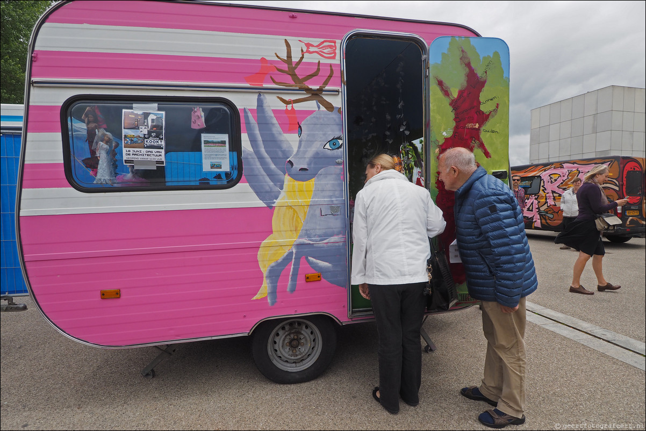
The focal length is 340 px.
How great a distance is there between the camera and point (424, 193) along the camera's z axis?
2.62 metres

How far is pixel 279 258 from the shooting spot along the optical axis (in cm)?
272

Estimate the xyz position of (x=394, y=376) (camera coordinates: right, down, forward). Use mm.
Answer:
(535, 1201, 2555)

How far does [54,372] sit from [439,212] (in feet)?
12.6

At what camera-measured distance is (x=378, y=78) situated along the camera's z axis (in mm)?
4555

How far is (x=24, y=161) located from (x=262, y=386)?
247cm

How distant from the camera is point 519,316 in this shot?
248 centimetres

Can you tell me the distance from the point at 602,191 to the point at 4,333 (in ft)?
27.3

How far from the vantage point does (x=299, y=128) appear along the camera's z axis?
274 cm

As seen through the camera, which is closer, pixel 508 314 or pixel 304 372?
pixel 508 314

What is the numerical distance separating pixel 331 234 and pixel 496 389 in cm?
177

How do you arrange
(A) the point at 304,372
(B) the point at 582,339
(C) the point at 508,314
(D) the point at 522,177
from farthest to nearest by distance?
(D) the point at 522,177, (B) the point at 582,339, (A) the point at 304,372, (C) the point at 508,314

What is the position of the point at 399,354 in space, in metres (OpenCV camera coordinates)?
(0.57, 1.04, 2.55)

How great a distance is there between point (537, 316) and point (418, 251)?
3.06 meters

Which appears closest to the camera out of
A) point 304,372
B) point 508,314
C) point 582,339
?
point 508,314

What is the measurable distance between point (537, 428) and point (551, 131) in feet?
94.8

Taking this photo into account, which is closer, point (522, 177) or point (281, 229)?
point (281, 229)

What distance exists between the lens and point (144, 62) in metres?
2.48

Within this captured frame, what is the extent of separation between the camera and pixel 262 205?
268cm

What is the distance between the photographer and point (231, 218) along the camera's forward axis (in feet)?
8.65

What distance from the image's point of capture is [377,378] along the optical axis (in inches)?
121

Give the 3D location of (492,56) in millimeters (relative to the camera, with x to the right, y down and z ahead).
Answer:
(1464, -1371, 2955)

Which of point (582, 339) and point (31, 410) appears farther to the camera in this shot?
point (582, 339)
